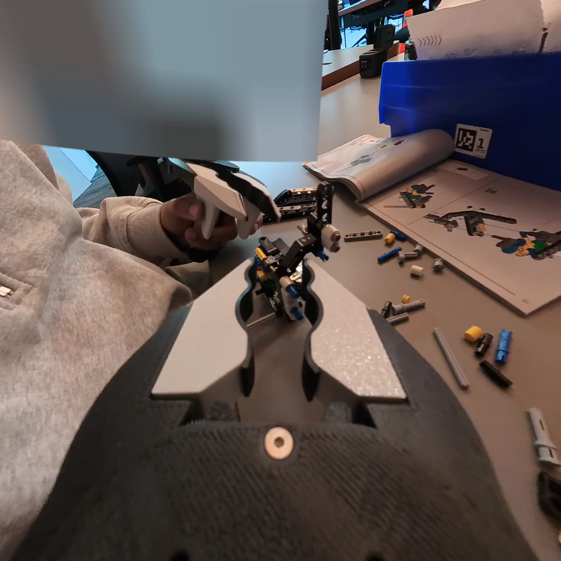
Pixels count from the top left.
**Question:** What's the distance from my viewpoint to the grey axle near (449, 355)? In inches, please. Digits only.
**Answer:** 5.9

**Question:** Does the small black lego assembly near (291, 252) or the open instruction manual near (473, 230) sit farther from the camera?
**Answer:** open instruction manual

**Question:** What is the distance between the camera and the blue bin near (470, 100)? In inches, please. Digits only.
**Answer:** 9.2

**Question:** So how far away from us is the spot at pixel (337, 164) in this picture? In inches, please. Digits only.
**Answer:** 14.3

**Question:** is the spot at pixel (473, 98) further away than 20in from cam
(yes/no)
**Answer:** no

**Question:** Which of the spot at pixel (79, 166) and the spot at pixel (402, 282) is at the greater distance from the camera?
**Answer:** spot at pixel (79, 166)

